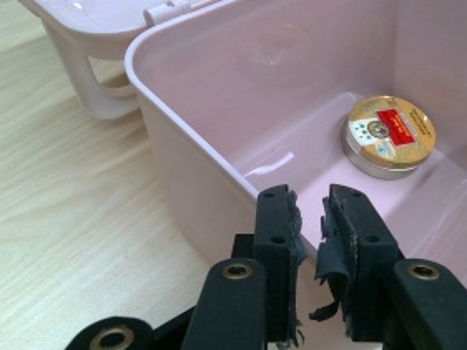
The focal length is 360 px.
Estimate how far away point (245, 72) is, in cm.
21.7
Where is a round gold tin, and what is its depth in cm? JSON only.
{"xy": [389, 131], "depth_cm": 28.0}
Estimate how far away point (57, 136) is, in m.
0.269
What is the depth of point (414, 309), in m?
0.061
